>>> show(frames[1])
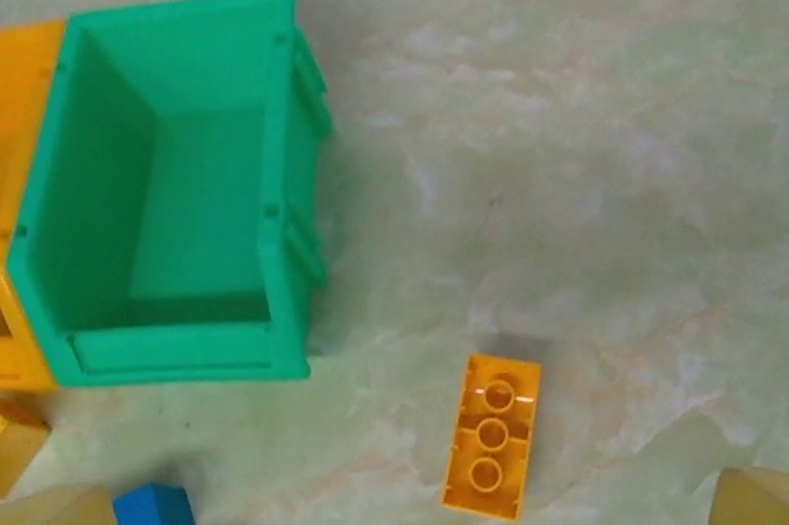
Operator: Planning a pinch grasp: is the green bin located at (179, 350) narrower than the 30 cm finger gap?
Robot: yep
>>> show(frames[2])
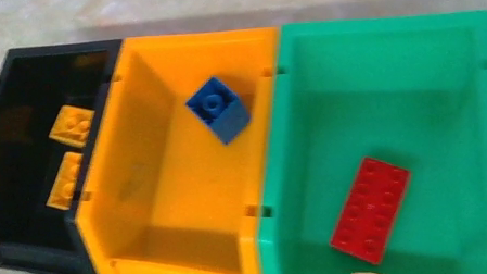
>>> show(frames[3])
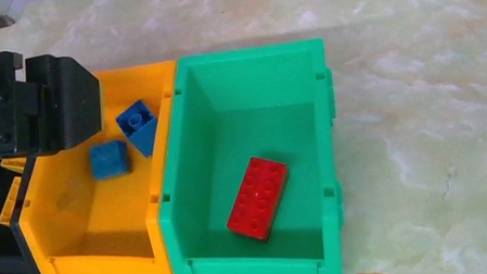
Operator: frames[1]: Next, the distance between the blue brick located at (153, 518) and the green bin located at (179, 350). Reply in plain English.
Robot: The distance separating the blue brick located at (153, 518) and the green bin located at (179, 350) is roughly 7.0 cm.
